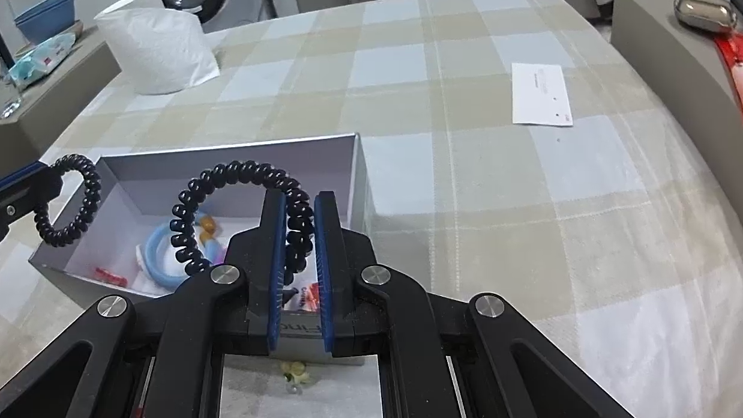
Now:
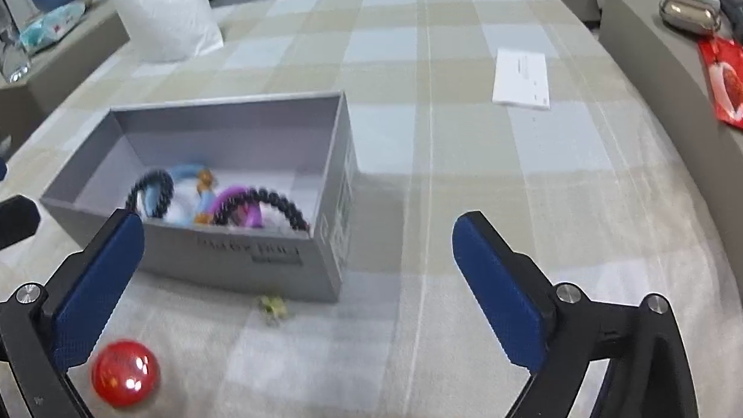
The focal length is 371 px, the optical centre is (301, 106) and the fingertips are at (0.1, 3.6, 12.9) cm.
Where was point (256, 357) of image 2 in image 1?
out of view
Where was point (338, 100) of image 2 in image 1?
[353, 141]
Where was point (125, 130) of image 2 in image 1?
[119, 177]
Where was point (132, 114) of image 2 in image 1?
[125, 160]
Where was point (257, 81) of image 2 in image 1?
[259, 112]
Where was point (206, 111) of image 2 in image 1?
[205, 155]
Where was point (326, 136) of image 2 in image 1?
[343, 182]
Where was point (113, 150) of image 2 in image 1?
[106, 200]
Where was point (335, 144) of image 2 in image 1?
[354, 191]
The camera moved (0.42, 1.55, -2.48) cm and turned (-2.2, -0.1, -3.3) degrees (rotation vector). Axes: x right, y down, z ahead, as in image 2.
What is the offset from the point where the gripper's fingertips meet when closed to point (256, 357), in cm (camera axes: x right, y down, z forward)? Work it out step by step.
Same point in image 1: out of view, so can't triangulate
Estimated depth: about 15.2 cm
Right of the camera: about -2.2 cm
Down from the camera: about 12.4 cm
From the fingertips = (right, down, depth) - fingertips = (-2.2, 12.4, 15.2) - (0.1, 3.6, 12.9) = (-2.3, 8.8, 2.3) cm
If I closed now, would that point be between the fingertips? no
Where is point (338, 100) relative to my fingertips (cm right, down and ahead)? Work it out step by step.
Same point in image 1: (353, 141)
Lens distortion: small
Without the rotation = (353, 141) rotated by (2.2, 0.1, 3.3) degrees = (352, 130)
Disparity in y = 130 - 100 = 30 px
Pixels from centre = 130 - 106 = 24 px
Depth = (focal length * move down - pixels from centre * move ahead) / disparity = (371 * 1.55 - 24 * (-2.48)) / 30 = (575.05 - (-59.52)) / 30 = 634.57 / 30 = 21.2 cm
Right of the camera = (x - centre x) * depth / focal length = (338 - 301) * 21.2 / 371 = 2.1 cm
Down from the camera = (y - centre y) * depth / focal length = (100 - 106) * 21.2 / 371 = -0.3 cm
From the fingertips = (right, down, depth) - fingertips = (2.1, -0.3, 21.2) - (0.1, 3.6, 12.9) = (2.0, -3.9, 8.3) cm
If I closed now, would that point be between the fingertips? no
